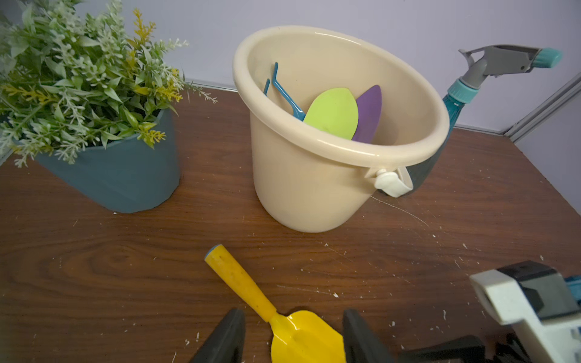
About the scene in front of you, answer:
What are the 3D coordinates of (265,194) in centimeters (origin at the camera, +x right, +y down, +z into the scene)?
(-3.3, -0.1, 26.9)

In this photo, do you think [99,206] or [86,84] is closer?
[86,84]

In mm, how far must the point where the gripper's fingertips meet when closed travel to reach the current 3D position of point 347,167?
117

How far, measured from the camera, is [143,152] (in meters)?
0.21

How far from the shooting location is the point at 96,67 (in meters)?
0.15

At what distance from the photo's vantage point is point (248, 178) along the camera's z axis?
1.125 ft

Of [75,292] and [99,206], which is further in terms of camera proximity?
[99,206]

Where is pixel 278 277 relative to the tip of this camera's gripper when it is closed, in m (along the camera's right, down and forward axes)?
(-0.016, 0.050, 0.172)

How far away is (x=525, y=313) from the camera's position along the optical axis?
14.9cm

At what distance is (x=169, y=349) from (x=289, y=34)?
352 millimetres

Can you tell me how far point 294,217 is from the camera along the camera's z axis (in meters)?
0.27

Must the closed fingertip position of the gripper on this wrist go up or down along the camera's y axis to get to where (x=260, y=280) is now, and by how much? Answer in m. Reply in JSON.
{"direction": "down", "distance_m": 0.051}

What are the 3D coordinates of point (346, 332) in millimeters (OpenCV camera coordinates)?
(23, 53, 84)

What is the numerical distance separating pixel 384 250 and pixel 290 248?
15.1 centimetres

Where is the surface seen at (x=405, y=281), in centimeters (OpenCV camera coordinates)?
(16.9, 11.7, 30.0)

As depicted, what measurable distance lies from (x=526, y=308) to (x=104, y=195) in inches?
15.70

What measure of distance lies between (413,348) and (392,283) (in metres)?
0.07

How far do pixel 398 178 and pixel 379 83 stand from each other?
0.556 feet

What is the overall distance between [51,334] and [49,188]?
7.00 inches

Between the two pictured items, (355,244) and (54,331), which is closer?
(54,331)

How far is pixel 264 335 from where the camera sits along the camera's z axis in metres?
0.23

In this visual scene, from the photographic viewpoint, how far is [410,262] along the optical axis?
31.8 centimetres

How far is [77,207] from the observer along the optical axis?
0.26 metres

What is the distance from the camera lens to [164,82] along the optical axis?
7.37 inches

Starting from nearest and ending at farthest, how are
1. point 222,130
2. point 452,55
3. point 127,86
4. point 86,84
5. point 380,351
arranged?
1. point 380,351
2. point 86,84
3. point 127,86
4. point 222,130
5. point 452,55

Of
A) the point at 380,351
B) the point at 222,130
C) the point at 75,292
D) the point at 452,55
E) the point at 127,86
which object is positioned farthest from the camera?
the point at 452,55

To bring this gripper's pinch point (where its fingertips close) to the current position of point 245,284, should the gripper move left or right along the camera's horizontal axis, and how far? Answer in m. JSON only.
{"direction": "left", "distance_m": 0.052}
